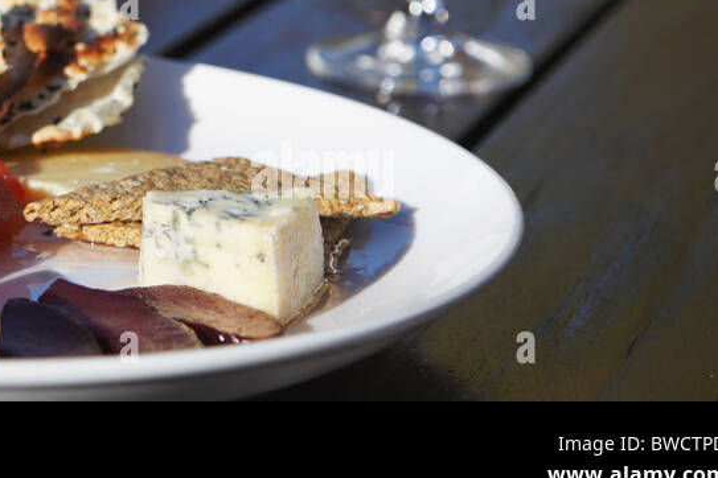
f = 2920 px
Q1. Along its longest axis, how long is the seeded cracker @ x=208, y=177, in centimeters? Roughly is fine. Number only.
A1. 9

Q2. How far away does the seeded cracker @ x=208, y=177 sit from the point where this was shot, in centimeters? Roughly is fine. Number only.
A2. 69

